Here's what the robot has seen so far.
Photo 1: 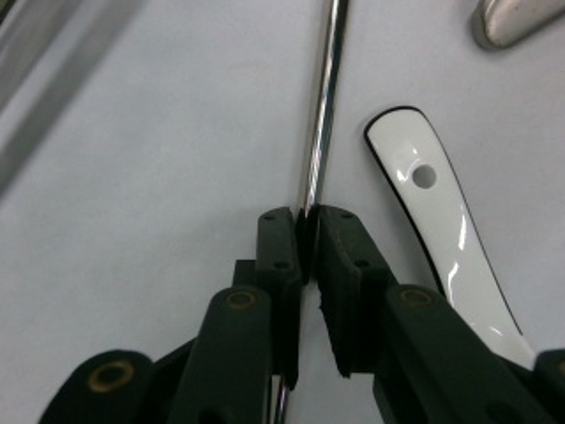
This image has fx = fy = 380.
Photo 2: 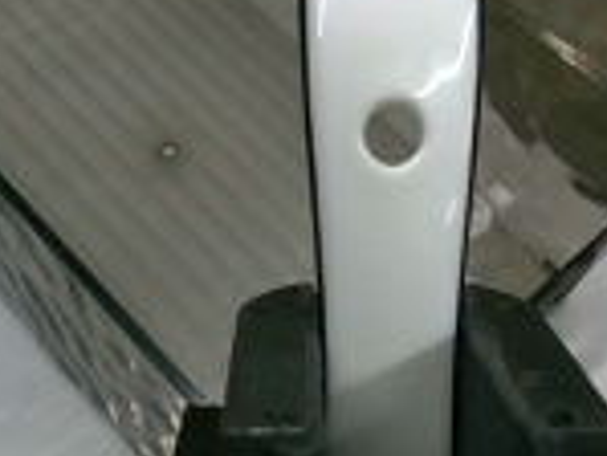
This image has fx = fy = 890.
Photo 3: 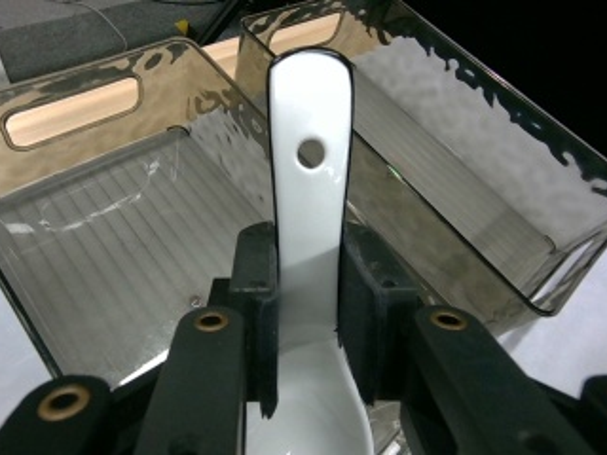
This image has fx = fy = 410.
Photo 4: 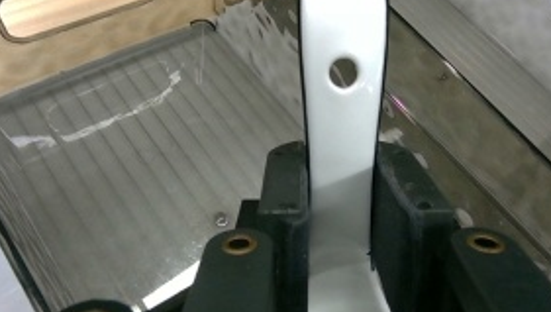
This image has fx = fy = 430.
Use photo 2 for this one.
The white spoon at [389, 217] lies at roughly 8cm from the camera.
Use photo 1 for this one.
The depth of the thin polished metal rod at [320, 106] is 11cm.
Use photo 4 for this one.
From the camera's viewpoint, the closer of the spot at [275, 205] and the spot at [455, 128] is the spot at [275, 205].
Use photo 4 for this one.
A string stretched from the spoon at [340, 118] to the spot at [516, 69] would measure 30cm.
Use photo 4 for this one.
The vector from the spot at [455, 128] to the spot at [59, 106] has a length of 22cm.
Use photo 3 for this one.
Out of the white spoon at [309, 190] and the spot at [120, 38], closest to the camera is the white spoon at [309, 190].
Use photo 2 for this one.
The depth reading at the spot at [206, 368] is 27cm.
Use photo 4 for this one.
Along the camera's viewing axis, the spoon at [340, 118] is 9cm out.
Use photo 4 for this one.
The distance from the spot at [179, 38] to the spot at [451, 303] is 25cm.
